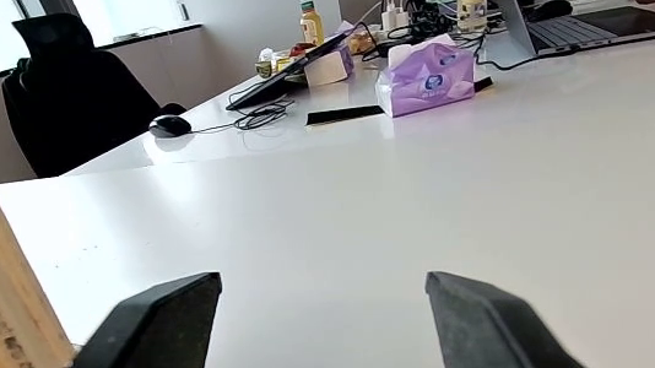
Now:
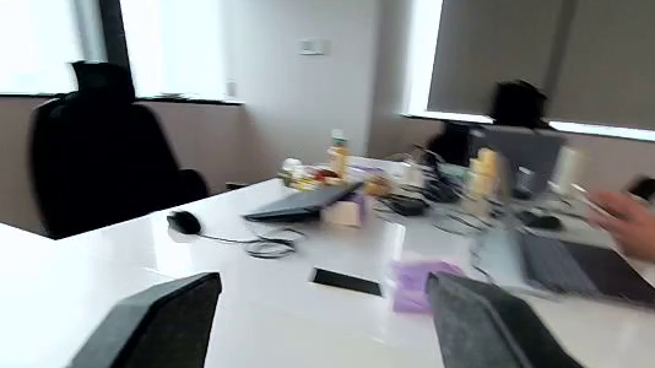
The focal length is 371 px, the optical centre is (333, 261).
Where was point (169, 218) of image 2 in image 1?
[155, 128]
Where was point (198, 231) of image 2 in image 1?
[186, 130]
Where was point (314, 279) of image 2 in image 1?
[310, 123]
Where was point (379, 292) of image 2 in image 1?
[379, 111]
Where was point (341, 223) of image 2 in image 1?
[329, 82]
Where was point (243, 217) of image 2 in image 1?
[229, 108]
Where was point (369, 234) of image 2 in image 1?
[362, 85]
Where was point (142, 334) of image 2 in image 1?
on the gripper
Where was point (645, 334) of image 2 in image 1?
out of view
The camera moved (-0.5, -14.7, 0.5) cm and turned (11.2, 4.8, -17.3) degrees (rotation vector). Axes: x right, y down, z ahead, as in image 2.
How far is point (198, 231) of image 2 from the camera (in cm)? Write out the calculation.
Match in image 1: (186, 130)
Lens distortion: small
With the camera's turn undone = (186, 130) rotated by (-11.2, -4.8, 17.3) degrees = (194, 163)
Disparity in y = 163 − 231 = -68 px
Pixels from centre = 163 − 261 = -98 px
Depth = (focal length × move down − pixels from centre × move ahead) / disparity = (371 × (-14.7) − (-98) × 0.5) / (-68) = (-5453.7 − (-49)) / (-68) = -5404.7 / (-68) = 79.5 cm
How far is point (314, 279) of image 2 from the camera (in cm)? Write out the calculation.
Match in image 1: (310, 123)
Lens distortion: small
With the camera's turn undone = (310, 123) rotated by (-11.2, -4.8, 17.3) degrees = (311, 194)
Disparity in y = 194 − 279 = -85 px
Pixels from centre = 194 − 261 = -67 px
Depth = (focal length × move down − pixels from centre × move ahead) / disparity = (371 × (-14.7) − (-67) × 0.5) / (-85) = (-5453.7 − (-33.5)) / (-85) = -5420.2 / (-85) = 63.8 cm
